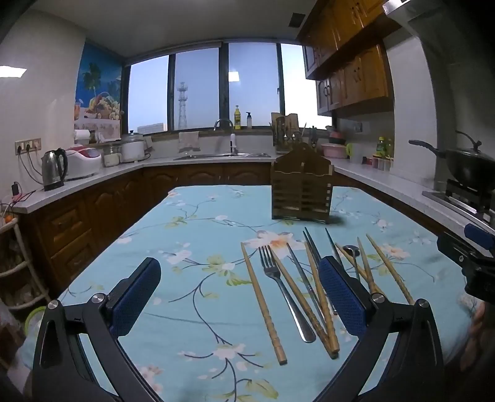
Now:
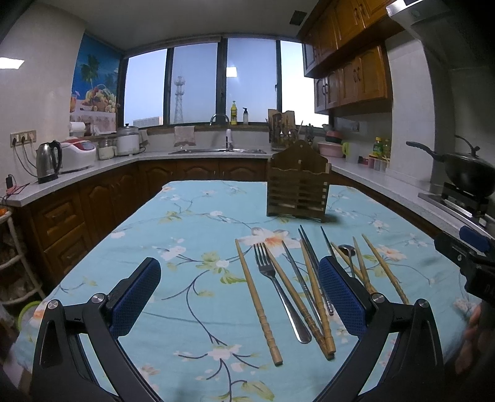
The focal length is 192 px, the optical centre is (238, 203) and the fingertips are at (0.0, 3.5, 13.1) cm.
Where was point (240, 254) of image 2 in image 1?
[245, 257]
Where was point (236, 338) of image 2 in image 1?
[241, 337]
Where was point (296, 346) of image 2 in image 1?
[300, 345]
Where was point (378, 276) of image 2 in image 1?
[382, 275]
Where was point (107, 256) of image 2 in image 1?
[114, 261]
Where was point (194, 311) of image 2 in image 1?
[200, 313]
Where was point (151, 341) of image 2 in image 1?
[156, 342]
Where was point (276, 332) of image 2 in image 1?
[281, 331]
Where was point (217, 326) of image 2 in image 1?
[222, 326]
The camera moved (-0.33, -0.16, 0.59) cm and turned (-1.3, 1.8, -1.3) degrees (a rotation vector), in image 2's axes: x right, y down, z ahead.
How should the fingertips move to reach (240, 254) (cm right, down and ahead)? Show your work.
In image 1: (245, 257)
Lens distortion: small
Corrected for the turn = (245, 257) rotated by (1.3, -1.8, 1.3) degrees = (238, 252)
Parallax in x = 238 - 240 = -2 px, too small to triangulate
Depth by eye ≈ 30.3 cm
Right of the camera ≈ 0.3 cm
Down from the camera ≈ 8.3 cm
Offset = (right, down, depth) - fingertips = (0.3, 8.3, 30.3) - (0.0, 3.5, 13.1) = (0.3, 4.8, 17.2) cm
If I closed now, would that point be between the fingertips? no
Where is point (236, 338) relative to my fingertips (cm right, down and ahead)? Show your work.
In image 1: (241, 337)
Lens distortion: too large to triangulate
Depth by eye ≈ 15.7 cm
Right of the camera ≈ -0.2 cm
Down from the camera ≈ 13.5 cm
Offset = (right, down, depth) - fingertips = (-0.2, 13.5, 15.7) - (0.0, 3.5, 13.1) = (-0.2, 10.0, 2.6) cm
If I closed now, would that point be between the fingertips? no
